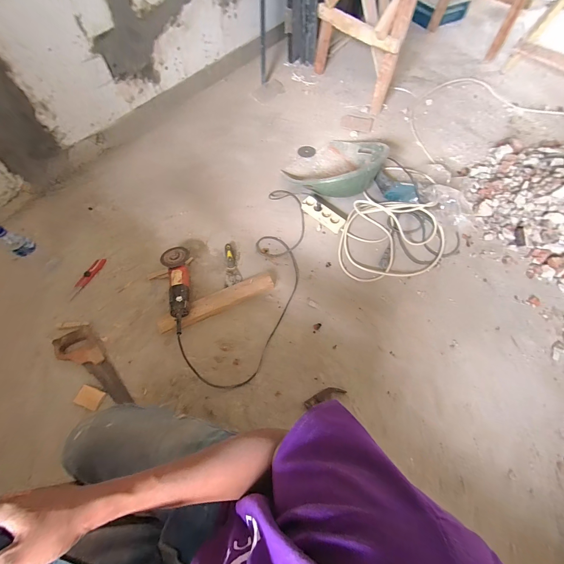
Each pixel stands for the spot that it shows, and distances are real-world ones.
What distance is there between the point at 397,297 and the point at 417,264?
17.5cm

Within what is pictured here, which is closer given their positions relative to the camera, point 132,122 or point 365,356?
point 365,356

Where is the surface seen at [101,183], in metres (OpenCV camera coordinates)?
(-0.791, -0.430, 1.143)

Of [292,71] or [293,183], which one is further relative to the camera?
[292,71]

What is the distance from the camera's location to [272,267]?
1.01 m

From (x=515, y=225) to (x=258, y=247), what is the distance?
109.4 cm

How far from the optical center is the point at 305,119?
4.708 ft

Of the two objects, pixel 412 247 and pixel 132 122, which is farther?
pixel 132 122

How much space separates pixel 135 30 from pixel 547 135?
2.11 m

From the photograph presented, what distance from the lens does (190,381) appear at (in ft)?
2.67

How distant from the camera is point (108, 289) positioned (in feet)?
3.10

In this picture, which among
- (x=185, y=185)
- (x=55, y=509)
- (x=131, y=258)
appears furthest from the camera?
(x=185, y=185)

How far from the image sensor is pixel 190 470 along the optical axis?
13.35 inches

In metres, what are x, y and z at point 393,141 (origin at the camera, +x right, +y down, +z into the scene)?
(0.578, -0.730, 1.355)

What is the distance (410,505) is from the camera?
0.15 meters

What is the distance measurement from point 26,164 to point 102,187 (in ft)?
0.83

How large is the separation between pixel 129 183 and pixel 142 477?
3.849 feet

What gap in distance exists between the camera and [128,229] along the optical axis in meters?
1.07

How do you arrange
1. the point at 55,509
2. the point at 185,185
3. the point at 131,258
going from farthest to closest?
the point at 185,185
the point at 131,258
the point at 55,509

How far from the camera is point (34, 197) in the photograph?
1096 millimetres

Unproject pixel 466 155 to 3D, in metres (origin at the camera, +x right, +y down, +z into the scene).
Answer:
(0.948, -0.649, 1.341)

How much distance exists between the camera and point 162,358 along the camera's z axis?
0.84m

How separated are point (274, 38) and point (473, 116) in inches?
50.70
